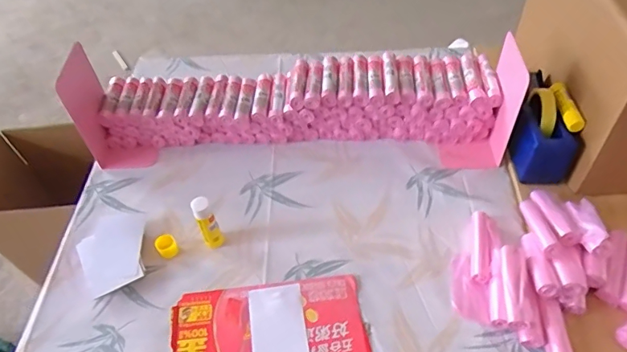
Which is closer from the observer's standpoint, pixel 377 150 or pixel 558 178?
pixel 558 178

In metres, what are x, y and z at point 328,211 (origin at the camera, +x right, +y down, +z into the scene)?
(0.026, 0.063, 0.845)

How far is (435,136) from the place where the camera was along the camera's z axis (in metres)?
0.93

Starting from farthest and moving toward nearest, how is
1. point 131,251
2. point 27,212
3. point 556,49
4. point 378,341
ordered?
point 27,212 → point 556,49 → point 131,251 → point 378,341

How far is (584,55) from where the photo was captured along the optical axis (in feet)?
2.53

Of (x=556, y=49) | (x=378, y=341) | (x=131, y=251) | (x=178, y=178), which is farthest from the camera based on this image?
(x=178, y=178)

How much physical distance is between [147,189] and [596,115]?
780 millimetres

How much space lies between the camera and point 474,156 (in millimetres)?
977

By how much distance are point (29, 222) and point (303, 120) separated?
70.0 centimetres

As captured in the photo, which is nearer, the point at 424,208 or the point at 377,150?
the point at 424,208

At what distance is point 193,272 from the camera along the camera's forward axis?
773 mm

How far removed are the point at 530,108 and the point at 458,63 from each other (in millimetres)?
171

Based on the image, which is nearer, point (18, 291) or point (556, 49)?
point (556, 49)

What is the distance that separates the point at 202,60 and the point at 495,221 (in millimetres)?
749

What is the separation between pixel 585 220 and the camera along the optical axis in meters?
0.75

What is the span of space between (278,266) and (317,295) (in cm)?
8.4

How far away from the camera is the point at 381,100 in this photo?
2.902ft

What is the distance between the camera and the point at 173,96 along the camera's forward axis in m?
0.97

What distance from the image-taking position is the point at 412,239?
80.1cm

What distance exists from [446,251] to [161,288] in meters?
0.46

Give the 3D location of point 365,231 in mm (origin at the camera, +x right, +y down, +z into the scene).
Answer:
(88, 93, 817)

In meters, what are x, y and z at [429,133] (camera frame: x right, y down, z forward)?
(0.222, -0.081, 0.922)

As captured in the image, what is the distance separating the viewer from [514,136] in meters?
0.83
